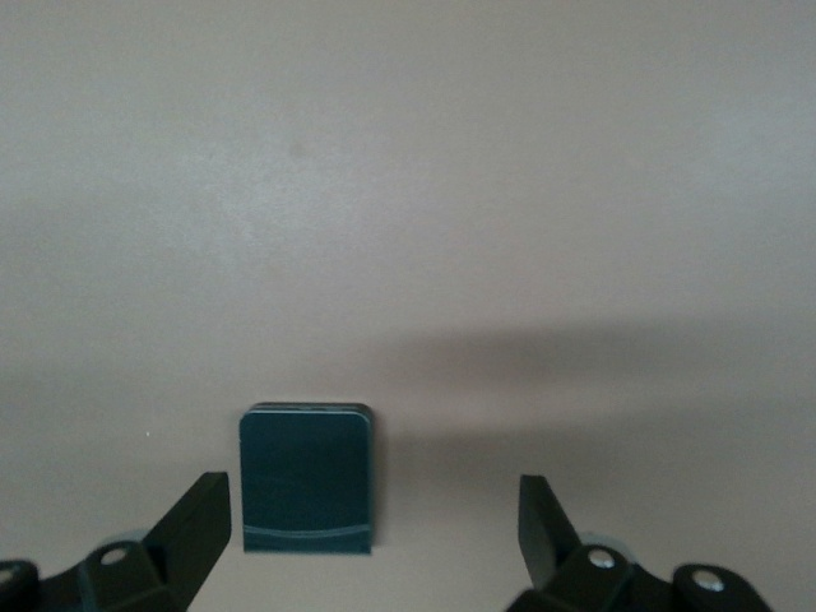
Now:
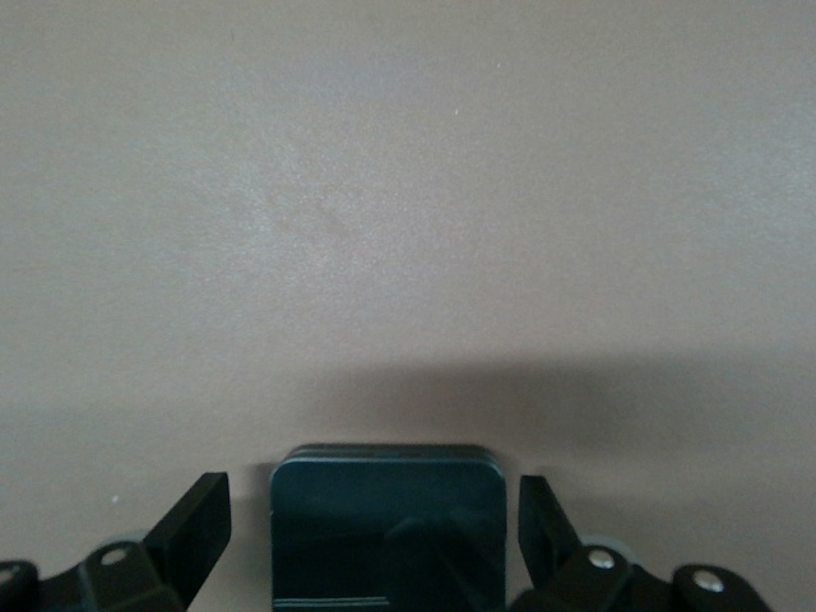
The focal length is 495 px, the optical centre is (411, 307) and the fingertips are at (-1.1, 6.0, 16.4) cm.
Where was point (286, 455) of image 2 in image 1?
[251, 407]
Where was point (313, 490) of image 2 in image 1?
[279, 435]
